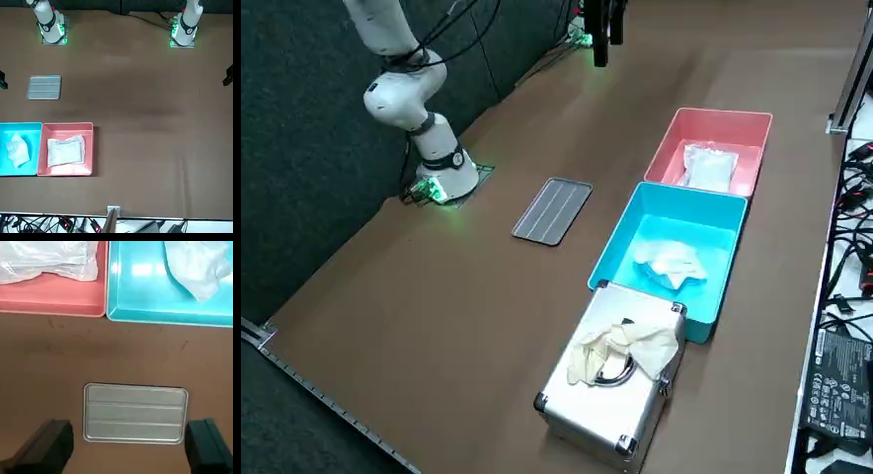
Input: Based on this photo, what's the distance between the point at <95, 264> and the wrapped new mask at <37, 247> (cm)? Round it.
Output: Roughly 11 centimetres
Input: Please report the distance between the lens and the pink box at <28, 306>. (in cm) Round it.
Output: Roughly 54 centimetres
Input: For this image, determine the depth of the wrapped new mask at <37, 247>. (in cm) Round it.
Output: Roughly 51 centimetres
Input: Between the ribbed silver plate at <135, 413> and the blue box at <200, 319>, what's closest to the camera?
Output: The blue box
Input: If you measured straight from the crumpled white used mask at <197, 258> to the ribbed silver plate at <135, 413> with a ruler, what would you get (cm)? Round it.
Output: Roughly 37 centimetres
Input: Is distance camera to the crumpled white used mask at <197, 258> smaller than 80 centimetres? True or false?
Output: True
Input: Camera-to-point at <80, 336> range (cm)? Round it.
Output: Roughly 59 centimetres
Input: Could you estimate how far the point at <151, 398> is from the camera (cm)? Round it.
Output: Roughly 61 centimetres
